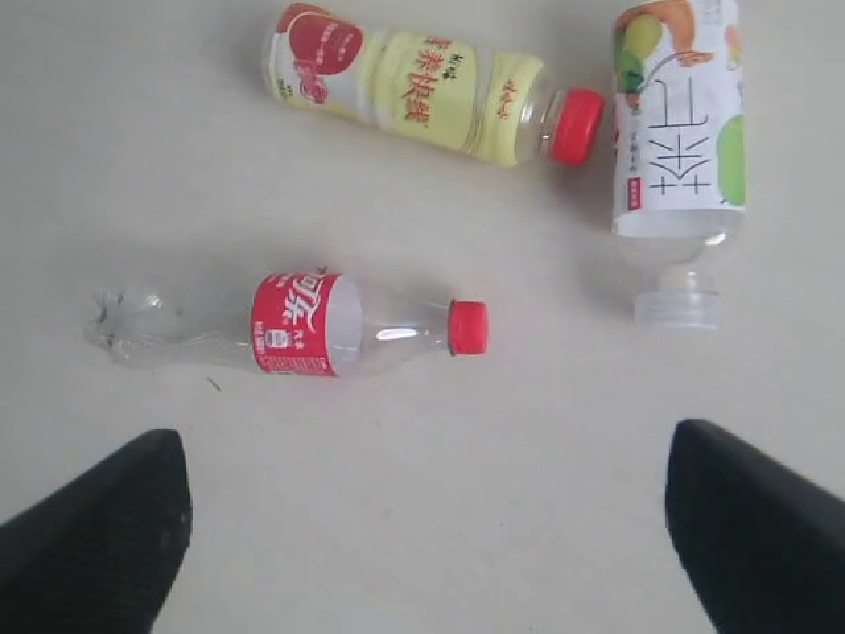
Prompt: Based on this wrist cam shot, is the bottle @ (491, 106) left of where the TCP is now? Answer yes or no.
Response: No.

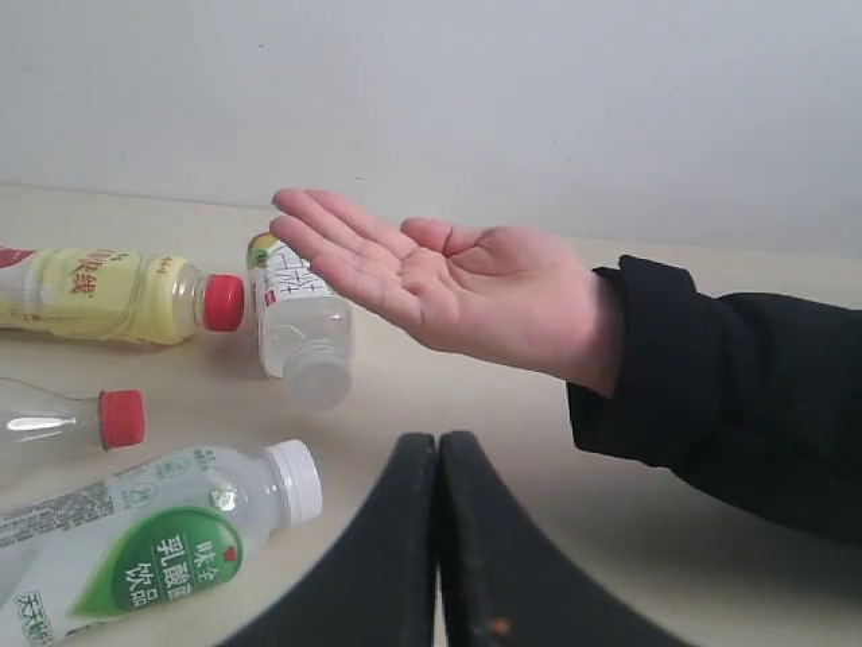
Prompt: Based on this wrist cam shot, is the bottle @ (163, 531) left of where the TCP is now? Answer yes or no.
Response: Yes.

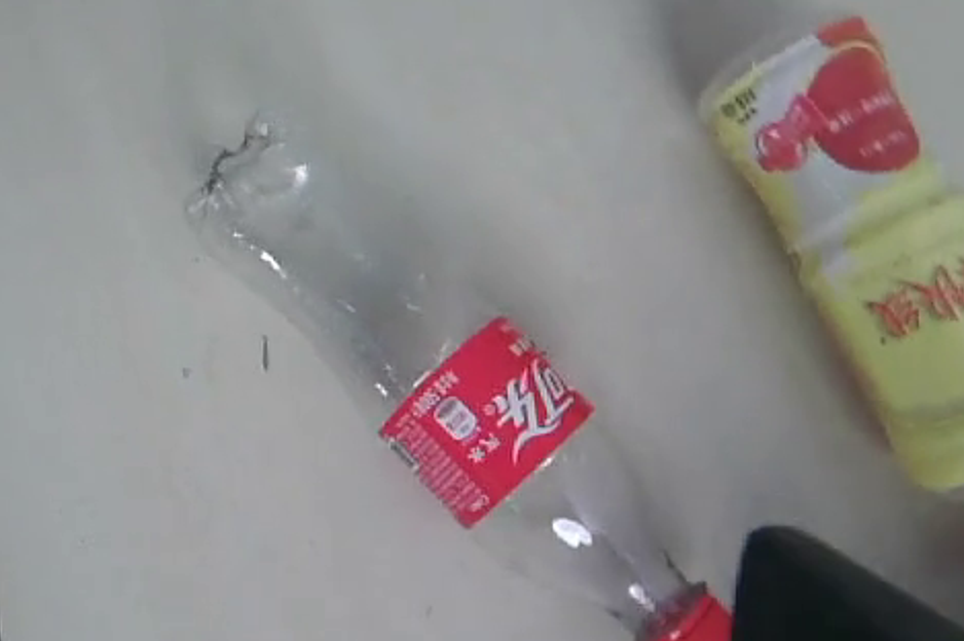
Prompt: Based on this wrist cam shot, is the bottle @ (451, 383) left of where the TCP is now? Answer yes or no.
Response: No.

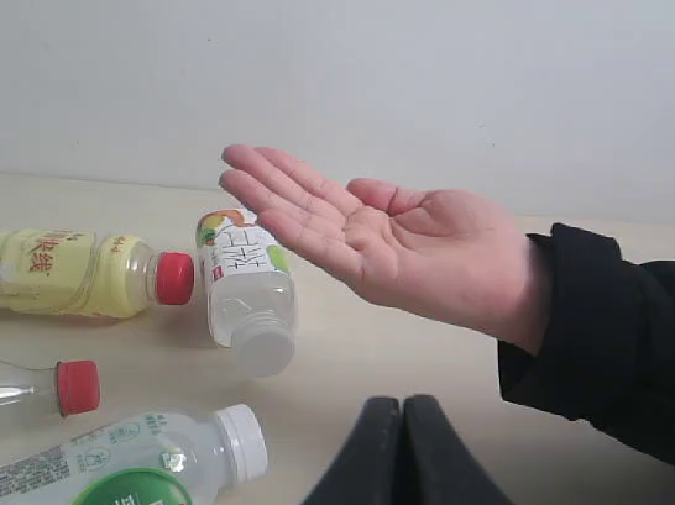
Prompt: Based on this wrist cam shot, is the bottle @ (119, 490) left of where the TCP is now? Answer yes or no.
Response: Yes.

